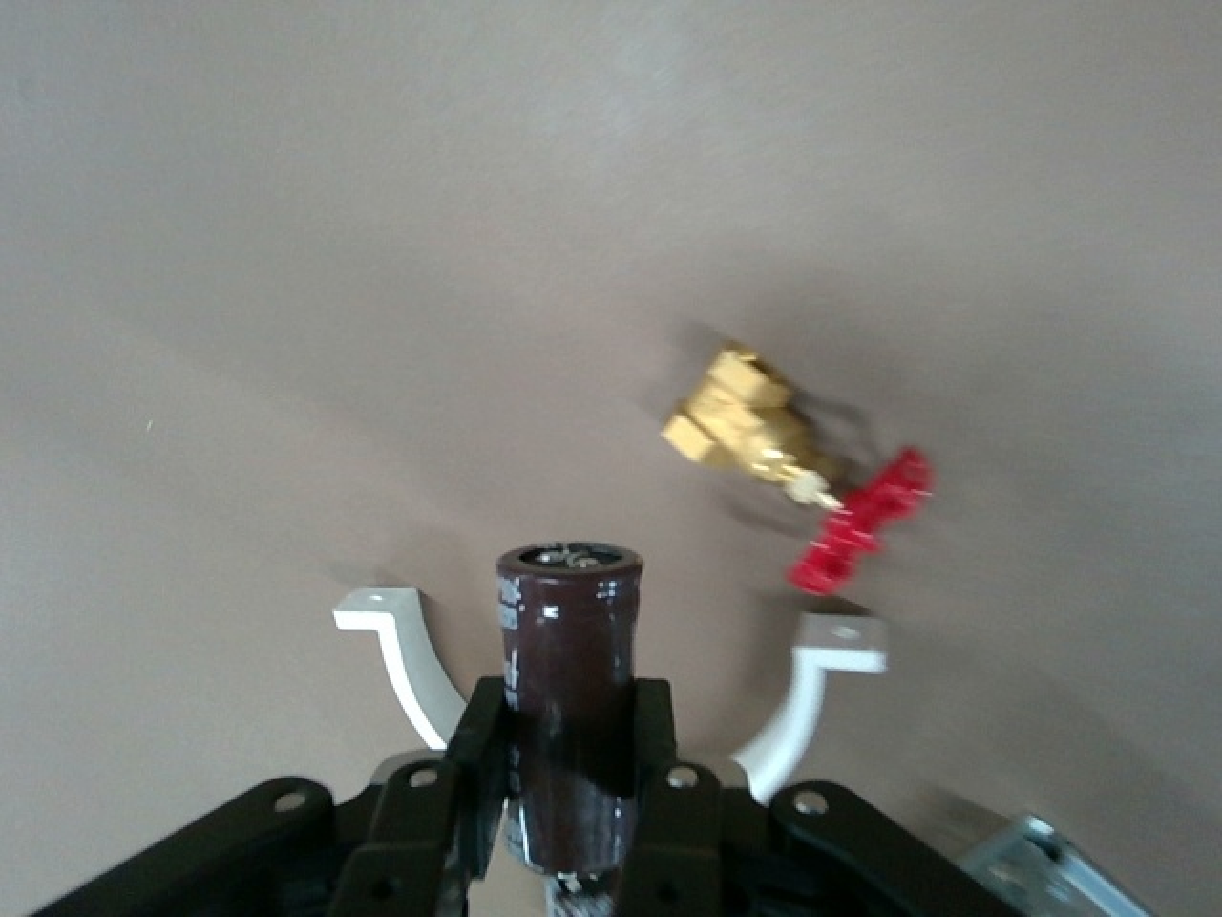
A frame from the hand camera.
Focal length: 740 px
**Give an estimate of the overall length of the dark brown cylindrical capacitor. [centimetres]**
6.6 cm

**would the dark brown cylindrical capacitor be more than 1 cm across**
yes

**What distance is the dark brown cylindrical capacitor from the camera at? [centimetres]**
13.8 cm

